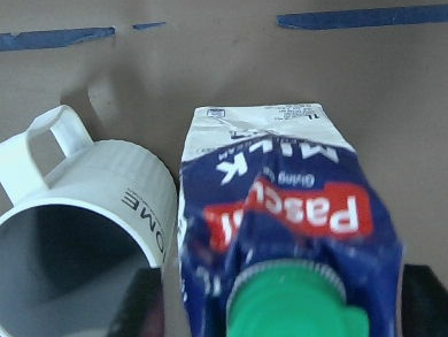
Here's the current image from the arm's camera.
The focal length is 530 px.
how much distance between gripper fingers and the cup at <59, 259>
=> Something like 18.0cm.
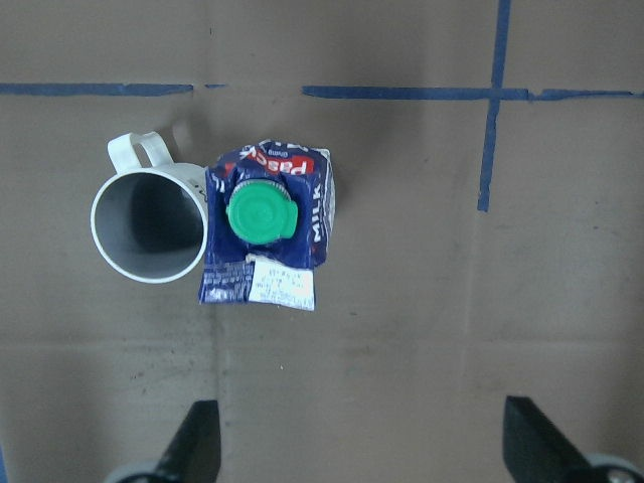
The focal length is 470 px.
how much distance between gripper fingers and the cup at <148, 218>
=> Something like 30.3cm.
